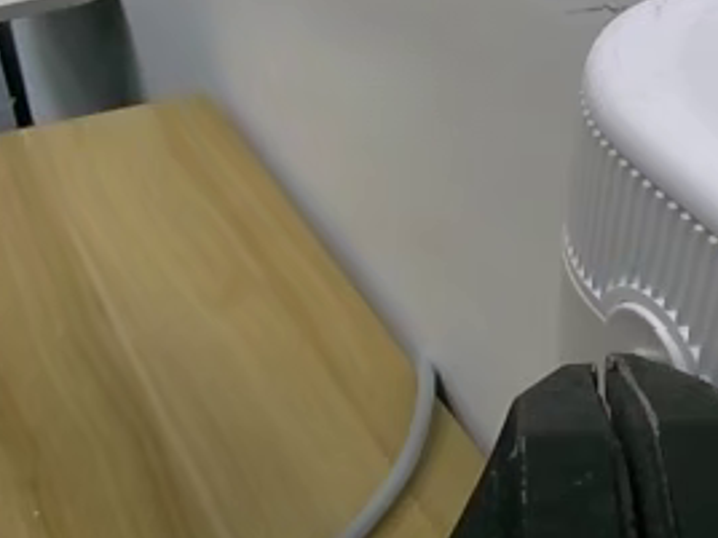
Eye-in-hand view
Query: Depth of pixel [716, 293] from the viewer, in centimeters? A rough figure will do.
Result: Pixel [716, 293] sits about 9cm away.
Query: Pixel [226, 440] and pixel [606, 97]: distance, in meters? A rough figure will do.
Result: ~0.33m
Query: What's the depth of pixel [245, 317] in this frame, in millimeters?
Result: 475mm, roughly.
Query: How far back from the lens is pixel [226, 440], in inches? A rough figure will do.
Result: The depth is 16in.
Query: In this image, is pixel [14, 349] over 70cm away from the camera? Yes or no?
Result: No.
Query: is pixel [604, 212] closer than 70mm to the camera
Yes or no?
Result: No.
